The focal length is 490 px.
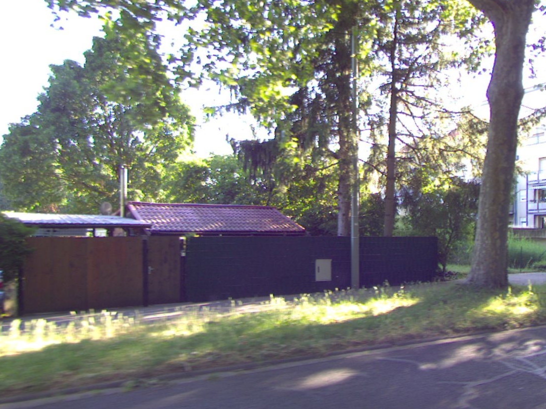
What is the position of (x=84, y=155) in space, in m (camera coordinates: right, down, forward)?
(-11.36, -2.85, 30.80)

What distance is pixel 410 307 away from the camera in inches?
305

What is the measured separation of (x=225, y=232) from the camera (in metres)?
17.1

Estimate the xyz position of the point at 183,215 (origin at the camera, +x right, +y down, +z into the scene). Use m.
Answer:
(-3.11, 0.39, 17.53)

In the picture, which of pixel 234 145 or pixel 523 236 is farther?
pixel 523 236

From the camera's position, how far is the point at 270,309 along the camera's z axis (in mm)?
9012

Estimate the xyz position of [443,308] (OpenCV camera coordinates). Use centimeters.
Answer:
(279, 165, 784)

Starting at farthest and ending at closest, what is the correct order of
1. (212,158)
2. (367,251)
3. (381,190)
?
(212,158) > (381,190) > (367,251)

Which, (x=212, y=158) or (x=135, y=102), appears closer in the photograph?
(x=135, y=102)

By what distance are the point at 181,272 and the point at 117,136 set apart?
2056 cm

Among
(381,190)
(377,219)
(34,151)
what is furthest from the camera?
(34,151)

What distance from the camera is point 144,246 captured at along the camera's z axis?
13.6 meters

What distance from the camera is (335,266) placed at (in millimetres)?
16177

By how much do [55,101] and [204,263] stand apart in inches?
862

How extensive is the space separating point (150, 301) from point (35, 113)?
2202 centimetres

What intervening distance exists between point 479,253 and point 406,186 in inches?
457

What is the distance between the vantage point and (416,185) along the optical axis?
1804 cm

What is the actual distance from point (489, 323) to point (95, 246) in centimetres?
988

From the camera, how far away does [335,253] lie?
16.2 metres

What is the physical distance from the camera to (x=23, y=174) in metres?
34.4

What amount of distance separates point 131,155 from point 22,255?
21391 millimetres

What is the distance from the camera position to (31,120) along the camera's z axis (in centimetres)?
3082
